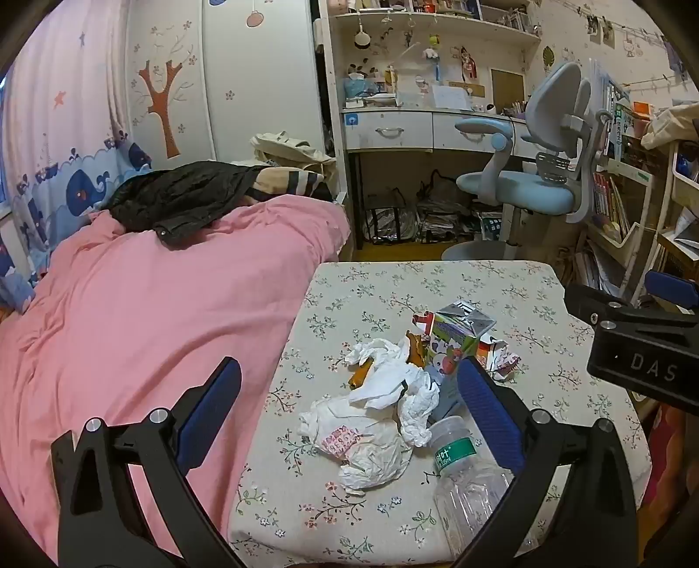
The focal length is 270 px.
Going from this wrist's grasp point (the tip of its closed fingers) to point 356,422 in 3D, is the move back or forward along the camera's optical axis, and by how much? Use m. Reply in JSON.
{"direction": "forward", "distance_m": 0.098}

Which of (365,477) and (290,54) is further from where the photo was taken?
(290,54)

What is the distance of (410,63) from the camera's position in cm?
124.7

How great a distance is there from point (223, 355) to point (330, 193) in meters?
0.92

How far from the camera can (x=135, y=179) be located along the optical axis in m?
0.89

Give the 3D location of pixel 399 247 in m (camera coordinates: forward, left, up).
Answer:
(1.570, -0.307, 0.212)

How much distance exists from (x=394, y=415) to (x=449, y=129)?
4.152ft

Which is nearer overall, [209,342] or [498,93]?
[209,342]

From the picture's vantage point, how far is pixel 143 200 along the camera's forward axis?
2.838 feet

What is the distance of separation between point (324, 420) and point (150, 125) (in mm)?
1732

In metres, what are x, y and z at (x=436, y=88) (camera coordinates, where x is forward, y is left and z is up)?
(1.301, -0.560, 1.225)

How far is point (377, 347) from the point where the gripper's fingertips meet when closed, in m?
0.21

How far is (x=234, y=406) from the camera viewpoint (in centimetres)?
27.0

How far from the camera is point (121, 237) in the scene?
2.480 feet

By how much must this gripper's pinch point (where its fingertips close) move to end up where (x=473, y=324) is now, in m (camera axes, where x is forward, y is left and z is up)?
(0.078, -0.107, 0.000)

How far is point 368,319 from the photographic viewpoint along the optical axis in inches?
16.33

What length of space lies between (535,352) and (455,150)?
1126 mm

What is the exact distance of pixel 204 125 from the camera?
1.07 m

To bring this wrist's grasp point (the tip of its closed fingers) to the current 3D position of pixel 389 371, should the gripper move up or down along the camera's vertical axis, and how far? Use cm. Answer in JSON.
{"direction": "down", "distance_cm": 5.0}

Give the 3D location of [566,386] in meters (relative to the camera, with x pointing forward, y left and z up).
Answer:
(0.249, -0.290, -0.136)

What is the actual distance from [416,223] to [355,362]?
1.38 metres

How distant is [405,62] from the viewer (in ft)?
4.10

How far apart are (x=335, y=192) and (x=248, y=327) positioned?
37.60 inches

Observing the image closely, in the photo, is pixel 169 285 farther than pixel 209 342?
Yes

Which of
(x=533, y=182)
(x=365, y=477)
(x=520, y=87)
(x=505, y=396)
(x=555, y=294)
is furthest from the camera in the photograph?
(x=520, y=87)

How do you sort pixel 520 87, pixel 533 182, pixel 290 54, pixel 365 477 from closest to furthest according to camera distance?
pixel 365 477 → pixel 533 182 → pixel 290 54 → pixel 520 87

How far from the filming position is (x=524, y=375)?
28.4cm
